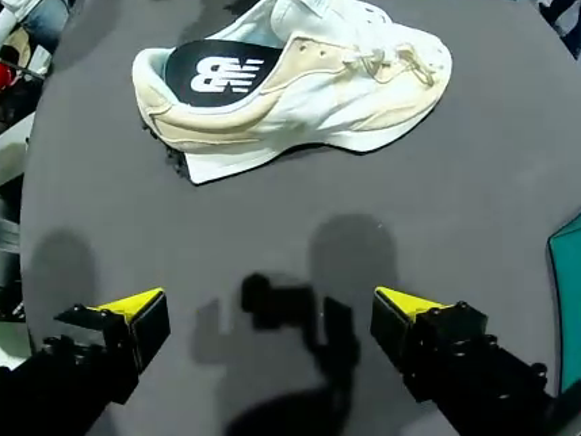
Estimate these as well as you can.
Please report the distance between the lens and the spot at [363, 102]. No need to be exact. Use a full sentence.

The depth of the spot at [363, 102] is 204 millimeters.

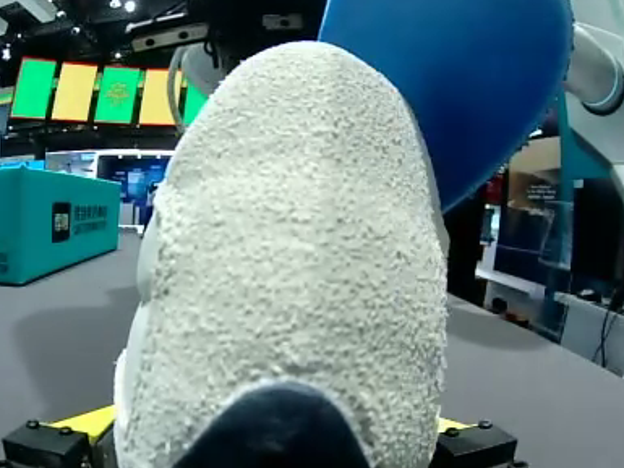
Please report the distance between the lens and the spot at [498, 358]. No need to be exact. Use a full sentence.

The depth of the spot at [498, 358] is 255 millimeters.

